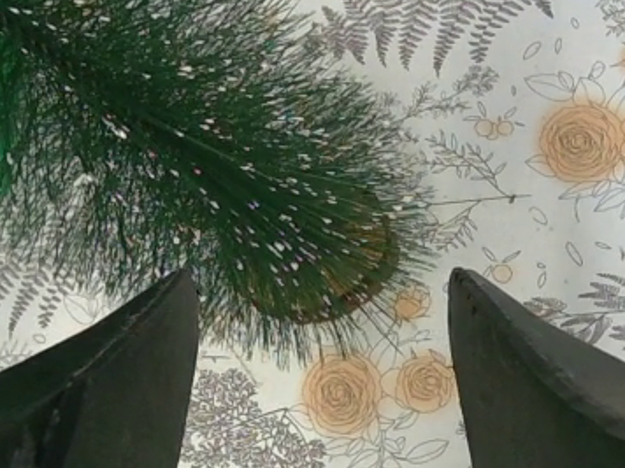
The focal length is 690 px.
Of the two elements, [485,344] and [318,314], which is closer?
[485,344]

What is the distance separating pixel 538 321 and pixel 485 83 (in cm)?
27.2

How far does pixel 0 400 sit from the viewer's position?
0.266 feet

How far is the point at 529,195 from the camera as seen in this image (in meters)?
0.339

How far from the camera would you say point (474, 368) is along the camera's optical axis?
0.127m

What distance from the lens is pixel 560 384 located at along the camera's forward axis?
84mm

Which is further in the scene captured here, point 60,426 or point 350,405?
point 350,405

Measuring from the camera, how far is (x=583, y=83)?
34.5cm

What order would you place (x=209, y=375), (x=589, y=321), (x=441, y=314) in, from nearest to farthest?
(x=589, y=321), (x=441, y=314), (x=209, y=375)

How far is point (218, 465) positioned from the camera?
35.1 cm

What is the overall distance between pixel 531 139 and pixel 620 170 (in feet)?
0.149

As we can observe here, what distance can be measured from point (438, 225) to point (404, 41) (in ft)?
0.357

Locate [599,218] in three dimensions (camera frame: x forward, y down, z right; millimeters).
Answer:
(327, -8, 138)

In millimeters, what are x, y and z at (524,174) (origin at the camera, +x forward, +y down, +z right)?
(342, -30, 106)

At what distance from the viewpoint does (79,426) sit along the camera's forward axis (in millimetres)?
82

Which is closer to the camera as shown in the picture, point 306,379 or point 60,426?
point 60,426

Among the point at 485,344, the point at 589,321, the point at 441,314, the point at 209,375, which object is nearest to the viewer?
the point at 485,344

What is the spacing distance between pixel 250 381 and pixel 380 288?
0.271ft

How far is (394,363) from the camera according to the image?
338 mm

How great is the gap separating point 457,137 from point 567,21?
86mm

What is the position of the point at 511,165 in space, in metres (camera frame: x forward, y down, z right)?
(0.345, -0.035, 0.101)

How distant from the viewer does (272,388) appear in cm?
35.3

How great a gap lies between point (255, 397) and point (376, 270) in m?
0.090
